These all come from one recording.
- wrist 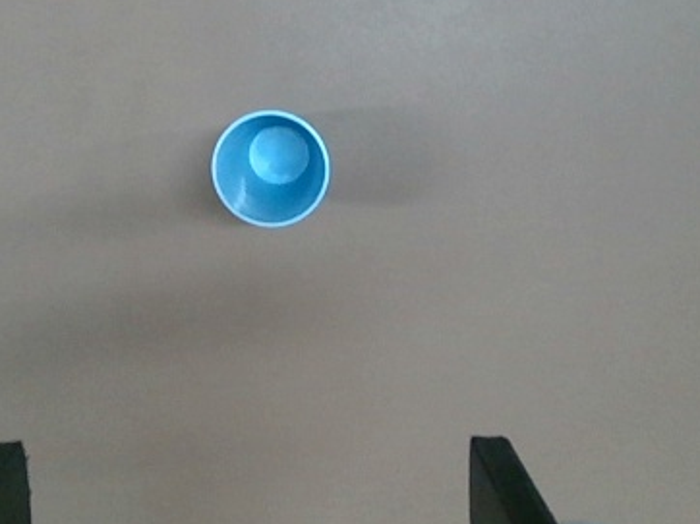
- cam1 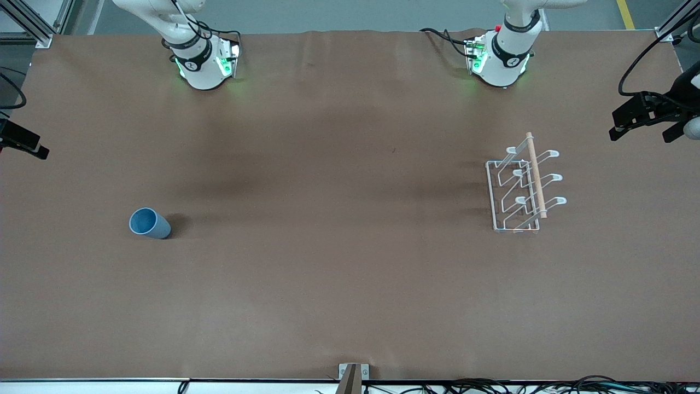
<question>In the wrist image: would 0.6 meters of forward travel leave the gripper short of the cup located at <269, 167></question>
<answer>no</answer>
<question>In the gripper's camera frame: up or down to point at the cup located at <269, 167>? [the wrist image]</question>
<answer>up</answer>
